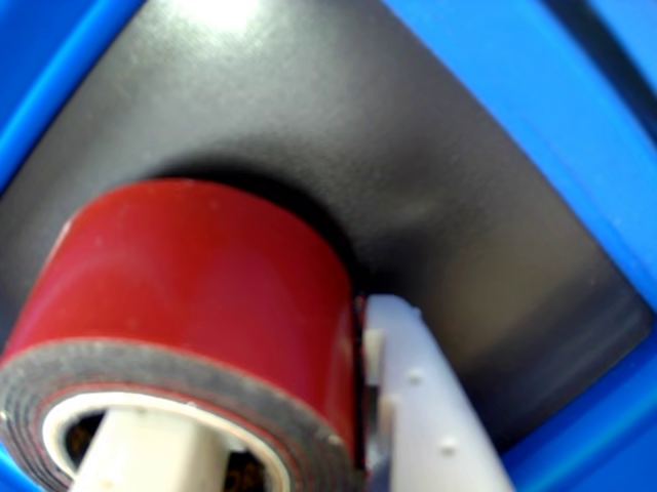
- How far back from the lens is the spot at <359, 177>? Give it in metres.
= 0.106
- What's the z-distance of the spot at <372, 160> from the camera? Give it in metres.
= 0.104
